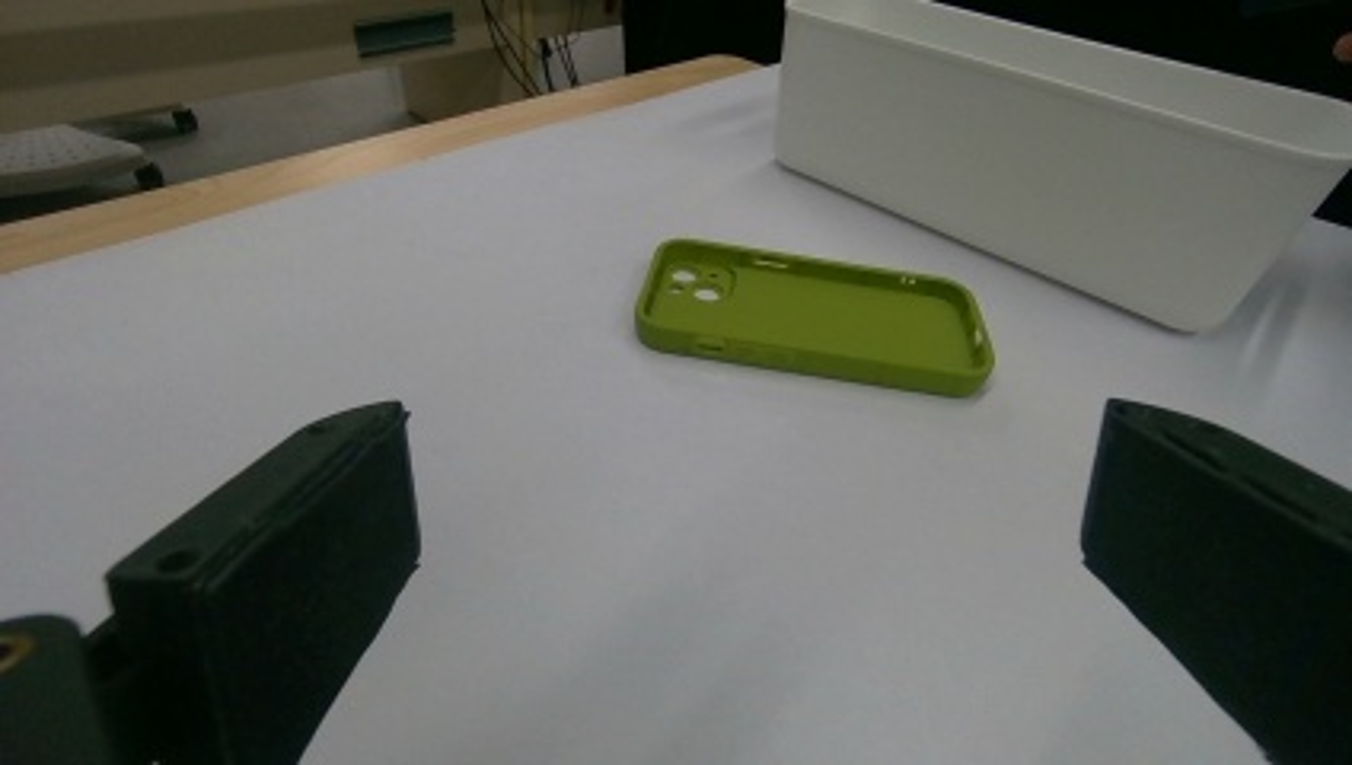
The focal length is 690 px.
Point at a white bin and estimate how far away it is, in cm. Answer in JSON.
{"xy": [1133, 170], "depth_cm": 30.8}
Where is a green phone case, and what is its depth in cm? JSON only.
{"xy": [744, 307], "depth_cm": 31.9}
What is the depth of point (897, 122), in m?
0.373
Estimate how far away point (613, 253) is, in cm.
35.4
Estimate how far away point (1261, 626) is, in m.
0.065
